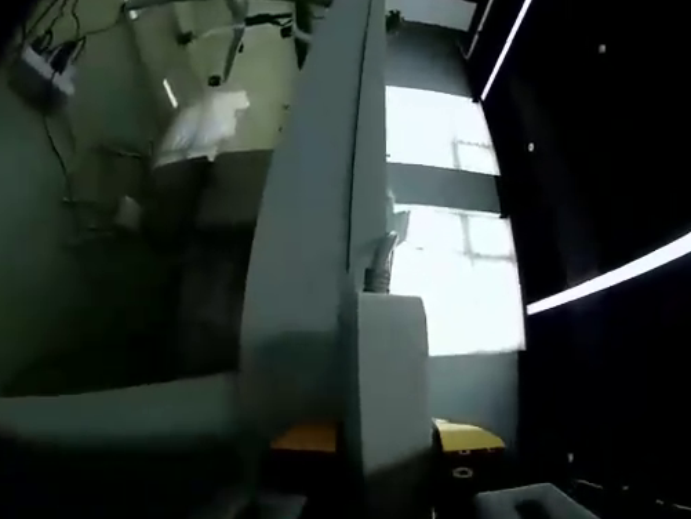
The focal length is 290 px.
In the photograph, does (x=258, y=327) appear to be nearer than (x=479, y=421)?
Yes

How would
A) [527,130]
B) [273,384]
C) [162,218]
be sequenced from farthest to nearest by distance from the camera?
[527,130]
[162,218]
[273,384]

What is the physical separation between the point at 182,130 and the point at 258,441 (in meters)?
0.208

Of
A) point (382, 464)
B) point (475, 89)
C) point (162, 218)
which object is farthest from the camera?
point (475, 89)

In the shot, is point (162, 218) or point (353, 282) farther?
point (162, 218)

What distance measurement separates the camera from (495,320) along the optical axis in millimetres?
2642

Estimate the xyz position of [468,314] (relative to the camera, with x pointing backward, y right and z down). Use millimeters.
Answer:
(-2683, 1227, 538)

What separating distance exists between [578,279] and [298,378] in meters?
2.718

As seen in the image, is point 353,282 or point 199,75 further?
point 199,75

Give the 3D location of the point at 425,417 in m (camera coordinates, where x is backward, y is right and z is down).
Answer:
(-0.077, 0.024, 0.049)

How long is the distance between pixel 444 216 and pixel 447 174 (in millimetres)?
574

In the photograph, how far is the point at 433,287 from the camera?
2.795 meters

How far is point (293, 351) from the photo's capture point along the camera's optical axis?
121mm

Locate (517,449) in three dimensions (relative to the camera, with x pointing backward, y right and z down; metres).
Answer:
(-2.115, 1.736, 1.951)

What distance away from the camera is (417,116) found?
3.682 metres

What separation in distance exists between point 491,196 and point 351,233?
3.542 meters

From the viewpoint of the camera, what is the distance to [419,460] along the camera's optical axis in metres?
0.071

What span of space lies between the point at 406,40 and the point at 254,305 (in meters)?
6.296

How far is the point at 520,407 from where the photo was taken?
228.6 cm

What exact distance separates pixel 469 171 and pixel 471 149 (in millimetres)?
475

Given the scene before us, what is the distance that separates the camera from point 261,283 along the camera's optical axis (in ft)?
0.435

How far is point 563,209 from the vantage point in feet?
7.066

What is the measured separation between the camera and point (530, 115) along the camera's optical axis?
258.5cm
